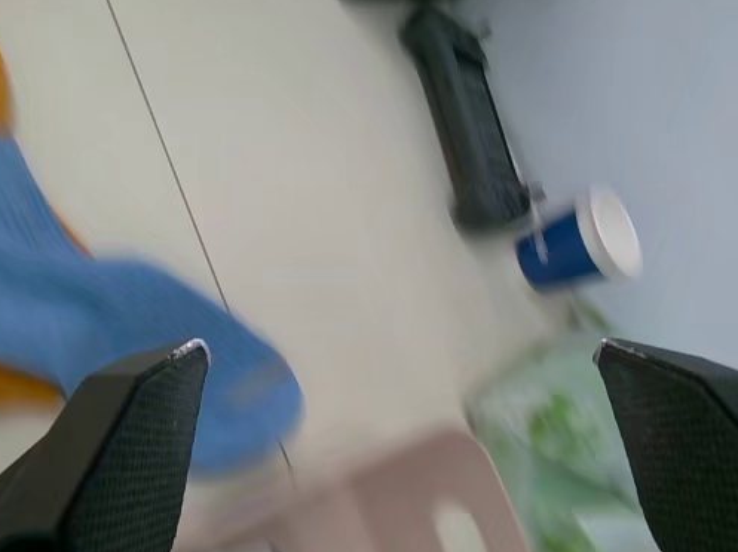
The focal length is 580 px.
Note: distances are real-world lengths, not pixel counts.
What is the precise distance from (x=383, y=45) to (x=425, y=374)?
285 millimetres

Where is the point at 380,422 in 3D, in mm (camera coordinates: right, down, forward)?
(7, 90, 352)

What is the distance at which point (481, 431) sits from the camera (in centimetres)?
41.4

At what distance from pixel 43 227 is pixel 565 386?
13.00 inches

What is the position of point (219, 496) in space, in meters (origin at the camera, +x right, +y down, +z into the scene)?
(-0.070, 0.103, 0.265)

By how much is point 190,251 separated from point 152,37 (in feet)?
0.41

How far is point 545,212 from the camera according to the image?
0.57 metres

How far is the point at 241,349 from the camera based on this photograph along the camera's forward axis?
0.28 m

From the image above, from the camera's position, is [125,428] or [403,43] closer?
[125,428]

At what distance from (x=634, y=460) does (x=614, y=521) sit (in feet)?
1.10

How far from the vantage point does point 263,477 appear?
28.4 cm

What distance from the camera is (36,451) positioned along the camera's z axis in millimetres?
62

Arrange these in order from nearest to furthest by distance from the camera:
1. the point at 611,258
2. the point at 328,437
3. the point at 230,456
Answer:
the point at 230,456, the point at 328,437, the point at 611,258

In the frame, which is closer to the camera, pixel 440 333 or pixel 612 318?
pixel 440 333

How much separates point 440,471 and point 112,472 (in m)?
0.24

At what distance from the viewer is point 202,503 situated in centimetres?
25.8

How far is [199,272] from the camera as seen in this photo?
30.0 centimetres

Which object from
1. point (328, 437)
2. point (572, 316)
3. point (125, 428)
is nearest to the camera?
point (125, 428)

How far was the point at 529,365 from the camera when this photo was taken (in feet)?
1.48

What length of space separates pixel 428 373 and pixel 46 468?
35.2 cm

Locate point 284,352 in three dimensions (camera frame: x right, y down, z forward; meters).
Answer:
(-0.047, 0.043, 0.319)

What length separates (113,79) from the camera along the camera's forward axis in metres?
0.30

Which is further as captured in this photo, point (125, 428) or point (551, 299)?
point (551, 299)
